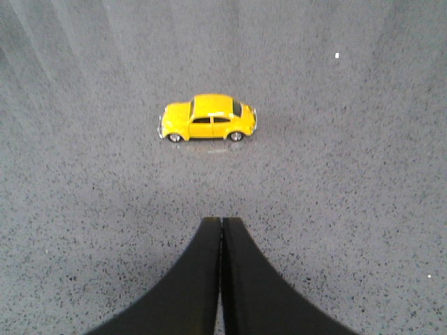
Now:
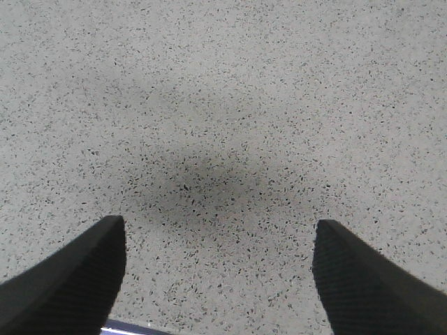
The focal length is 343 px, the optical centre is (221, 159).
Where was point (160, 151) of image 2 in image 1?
[138, 266]
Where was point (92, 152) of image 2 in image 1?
[70, 278]
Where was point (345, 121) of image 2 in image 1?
[313, 211]
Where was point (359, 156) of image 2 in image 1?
[333, 244]
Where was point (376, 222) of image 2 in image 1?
[363, 311]
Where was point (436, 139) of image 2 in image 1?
[402, 218]
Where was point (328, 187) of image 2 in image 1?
[309, 280]
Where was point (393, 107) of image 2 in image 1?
[355, 192]
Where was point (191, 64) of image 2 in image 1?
[163, 178]
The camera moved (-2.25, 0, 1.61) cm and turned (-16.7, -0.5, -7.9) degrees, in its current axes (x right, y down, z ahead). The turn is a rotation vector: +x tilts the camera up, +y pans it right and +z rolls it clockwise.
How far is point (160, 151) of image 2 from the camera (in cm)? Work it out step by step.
Match in image 1: (138, 266)
Lens distortion: small
Without the rotation = (138, 266) rotated by (16.7, 0.5, 7.9) degrees = (138, 151)
Disparity in x = 138 - 160 = -22 px
Pixels from centre = 138 - 221 = -83 px
Depth = (focal length * move right - pixels from centre * move ahead) / disparity = (343 * (-2.25) - (-83) * 1.61) / (-22) = (-771.75 - (-133.63)) / (-22) = -638.12 / (-22) = 29.0 cm
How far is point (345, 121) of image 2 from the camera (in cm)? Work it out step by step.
Match in image 1: (313, 211)
Lens distortion: small
Without the rotation = (313, 211) rotated by (16.7, 0.5, 7.9) degrees = (315, 123)
Disparity in x = 315 - 345 = -30 px
Pixels from centre = 315 - 221 = 94 px
Depth = (focal length * move right - pixels from centre * move ahead) / disparity = (343 * (-2.25) - 94 * 1.61) / (-30) = (-771.75 - 151.34) / (-30) = -923.09 / (-30) = 30.8 cm
